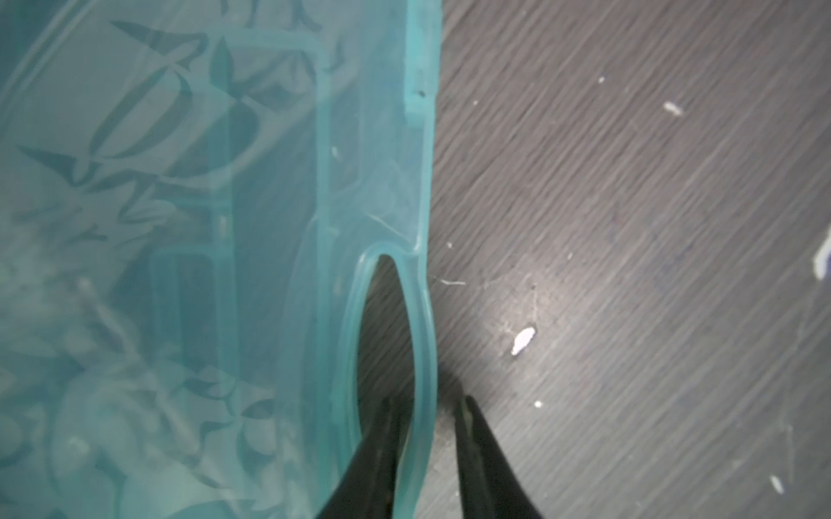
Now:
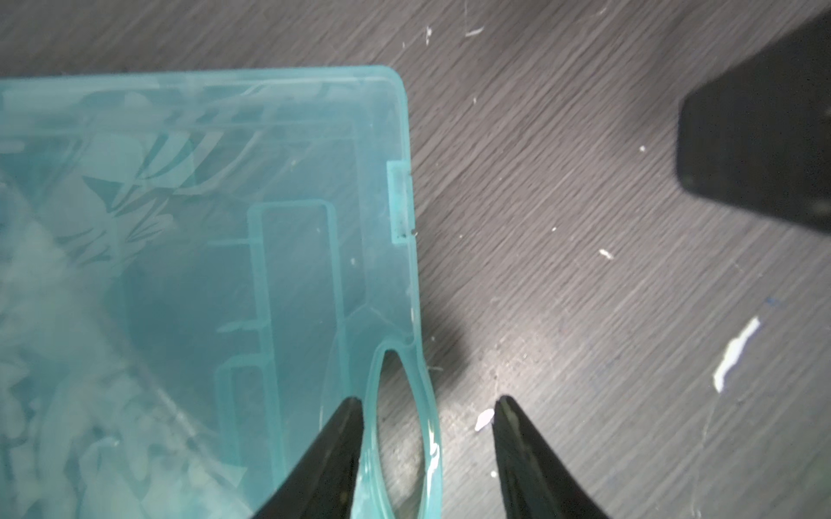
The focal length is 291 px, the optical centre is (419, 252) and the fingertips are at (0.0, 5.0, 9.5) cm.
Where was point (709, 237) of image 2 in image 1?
[815, 71]
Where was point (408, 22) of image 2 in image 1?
out of view
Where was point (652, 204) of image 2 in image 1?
[737, 31]
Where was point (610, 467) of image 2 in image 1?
[681, 384]
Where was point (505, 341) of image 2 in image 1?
[543, 240]
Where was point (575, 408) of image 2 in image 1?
[636, 316]
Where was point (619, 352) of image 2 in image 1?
[691, 240]
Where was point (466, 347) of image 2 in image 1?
[493, 253]
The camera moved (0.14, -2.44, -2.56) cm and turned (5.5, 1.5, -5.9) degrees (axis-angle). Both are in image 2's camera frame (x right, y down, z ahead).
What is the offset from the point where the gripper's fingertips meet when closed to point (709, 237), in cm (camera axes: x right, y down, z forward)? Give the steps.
Same point in image 1: (815, 71)
Lens distortion: small
Without the rotation = (815, 71) rotated by (-5.5, -1.5, 5.9) degrees = (791, 150)
Parallax in y = 150 - 237 = -87 px
Pixels from centre = 150 - 252 = -102 px
Depth = (focal length * move down - pixels from centre * move ahead) / parallax = (291 * (-2.44) - (-102) * (-2.56)) / (-87) = (-710.04 - 261.12) / (-87) = -971.16 / (-87) = 11.2 cm
Right of the camera = (x - centre x) * depth / focal length = (709 - 419) * 11.2 / 291 = 11.2 cm
Down from the camera = (y - centre y) * depth / focal length = (237 - 252) * 11.2 / 291 = -0.6 cm
From the fingertips = (right, down, depth) - fingertips = (11.2, -0.6, 11.2) - (0.0, 5.0, 9.5) = (11.2, -5.6, 1.7) cm
Is that point where the fingertips would close? no
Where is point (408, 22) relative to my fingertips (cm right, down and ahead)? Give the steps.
Same point in image 1: out of view, so can't triangulate
Depth ~ 10.8 cm
Right of the camera ~ -0.4 cm
Down from the camera ~ -8.0 cm
From the fingertips = (right, down, depth) - fingertips = (-0.4, -8.0, 10.8) - (0.0, 5.0, 9.5) = (-0.4, -13.0, 1.3) cm
Is that point where the fingertips would close? no
